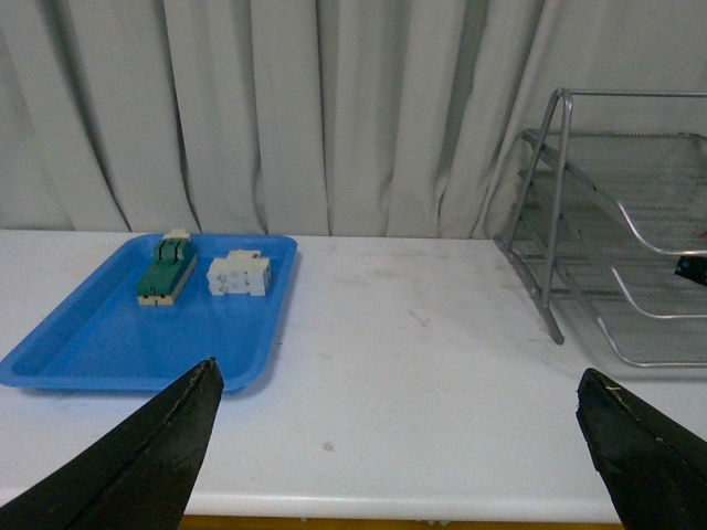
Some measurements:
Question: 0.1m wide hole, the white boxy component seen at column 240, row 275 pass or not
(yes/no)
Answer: yes

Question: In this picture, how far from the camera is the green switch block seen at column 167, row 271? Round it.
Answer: 0.60m

